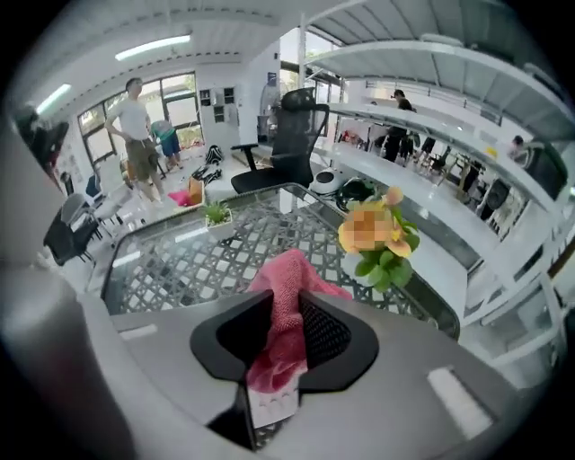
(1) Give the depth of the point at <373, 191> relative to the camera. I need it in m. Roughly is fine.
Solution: 1.07 m
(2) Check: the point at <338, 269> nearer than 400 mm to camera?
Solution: yes
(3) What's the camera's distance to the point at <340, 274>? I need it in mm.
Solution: 235 mm
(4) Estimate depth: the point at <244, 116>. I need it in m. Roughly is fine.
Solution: 2.92 m
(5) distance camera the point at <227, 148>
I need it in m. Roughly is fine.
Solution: 3.21 m
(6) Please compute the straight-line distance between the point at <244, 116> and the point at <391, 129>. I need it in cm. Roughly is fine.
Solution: 340 cm
